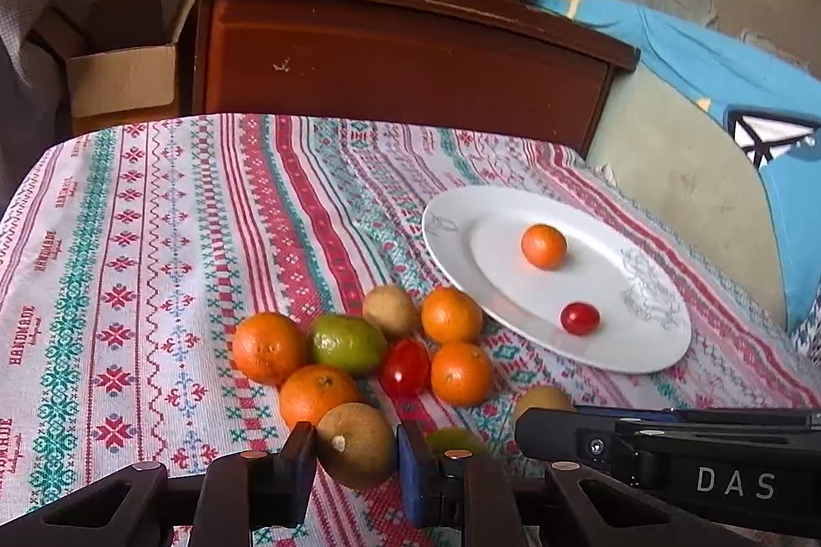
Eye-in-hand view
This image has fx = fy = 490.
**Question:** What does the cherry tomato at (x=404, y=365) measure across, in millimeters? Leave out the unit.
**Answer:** 22

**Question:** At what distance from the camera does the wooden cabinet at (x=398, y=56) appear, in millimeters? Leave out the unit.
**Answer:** 407

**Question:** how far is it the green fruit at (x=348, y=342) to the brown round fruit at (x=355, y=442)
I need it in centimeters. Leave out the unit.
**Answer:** 7.7

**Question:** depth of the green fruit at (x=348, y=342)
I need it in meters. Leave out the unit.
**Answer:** 0.214

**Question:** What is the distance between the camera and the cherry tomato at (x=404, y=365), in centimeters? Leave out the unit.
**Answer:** 21.8

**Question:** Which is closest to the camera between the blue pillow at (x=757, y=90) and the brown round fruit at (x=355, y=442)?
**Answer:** brown round fruit

